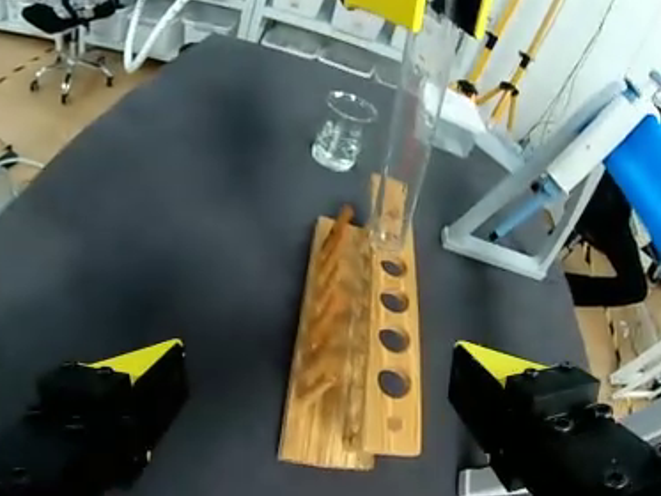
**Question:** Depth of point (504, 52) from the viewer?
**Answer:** 6.4 feet

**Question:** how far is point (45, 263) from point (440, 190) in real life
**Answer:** 1.6 feet

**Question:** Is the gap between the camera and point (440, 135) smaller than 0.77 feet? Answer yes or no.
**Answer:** No

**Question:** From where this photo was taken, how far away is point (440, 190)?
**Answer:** 1.7 feet

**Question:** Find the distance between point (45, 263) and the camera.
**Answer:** 0.9 feet

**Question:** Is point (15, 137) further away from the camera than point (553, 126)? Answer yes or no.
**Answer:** No

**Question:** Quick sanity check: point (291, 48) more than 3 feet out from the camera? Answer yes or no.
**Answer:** Yes

